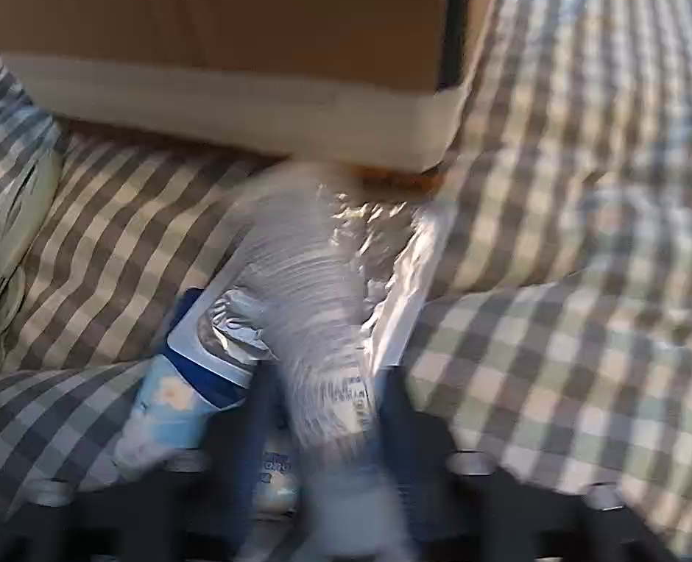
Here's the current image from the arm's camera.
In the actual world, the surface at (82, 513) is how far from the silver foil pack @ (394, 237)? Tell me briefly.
4.6 inches or so.

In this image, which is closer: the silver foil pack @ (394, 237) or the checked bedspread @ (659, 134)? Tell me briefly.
Pretty sure it's the silver foil pack.

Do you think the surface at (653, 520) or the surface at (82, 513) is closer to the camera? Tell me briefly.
The surface at (82, 513) is closer.

